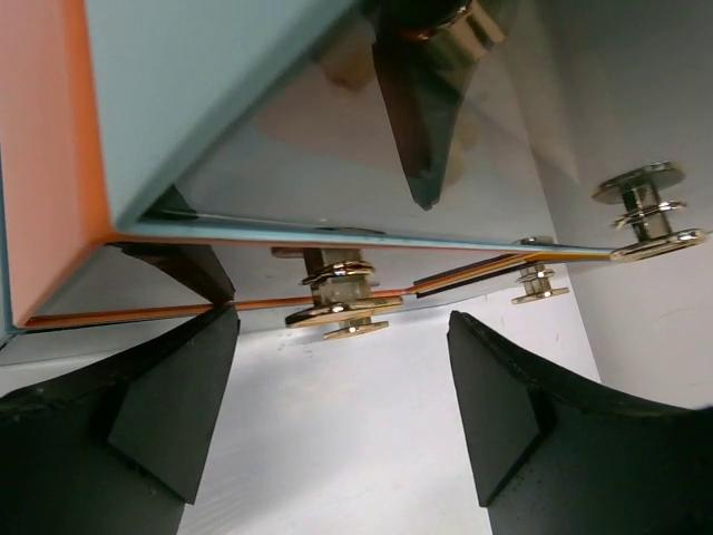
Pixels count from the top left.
Question: Please verify whether the lens is less than 110 cm from the point at (711, 366). Answer yes or no.
Answer: yes

Question: Estimate depth: the point at (252, 308). In centimetres, please. Just the number.
Answer: 17.0

Question: Find the depth of the point at (710, 315). In centimetres, please. Just the number.
Answer: 61.1

Question: What's the depth of the point at (475, 311) in this frame? In centimetres, please. Just the number.
Answer: 45.0

